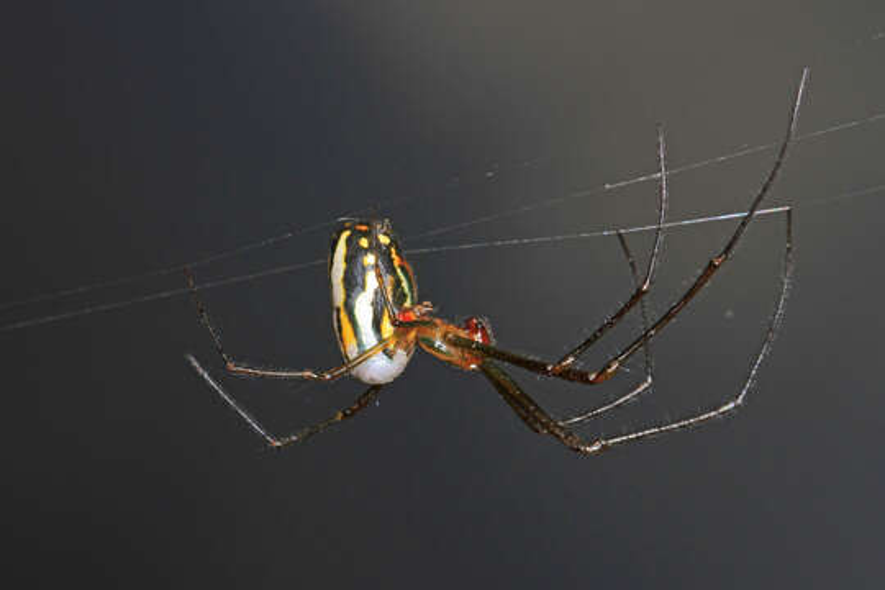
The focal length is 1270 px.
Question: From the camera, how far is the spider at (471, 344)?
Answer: 2.0 in

